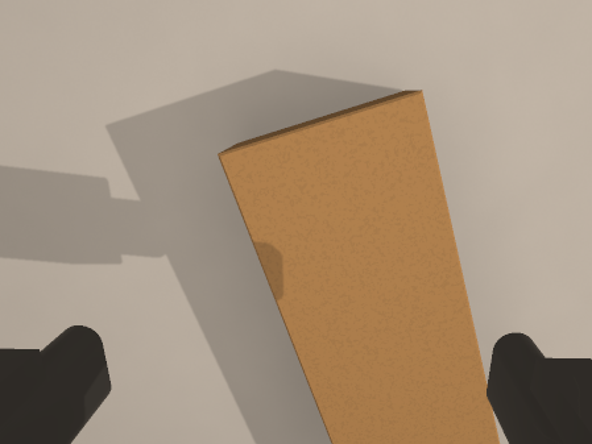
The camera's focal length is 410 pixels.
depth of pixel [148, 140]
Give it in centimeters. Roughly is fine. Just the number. 17
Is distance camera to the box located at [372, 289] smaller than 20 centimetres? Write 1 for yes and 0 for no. 1
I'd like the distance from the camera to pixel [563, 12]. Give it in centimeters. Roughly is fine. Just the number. 14
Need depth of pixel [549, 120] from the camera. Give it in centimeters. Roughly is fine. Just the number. 15
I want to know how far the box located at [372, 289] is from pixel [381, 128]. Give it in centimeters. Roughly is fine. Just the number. 6
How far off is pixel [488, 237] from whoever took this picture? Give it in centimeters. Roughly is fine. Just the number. 17
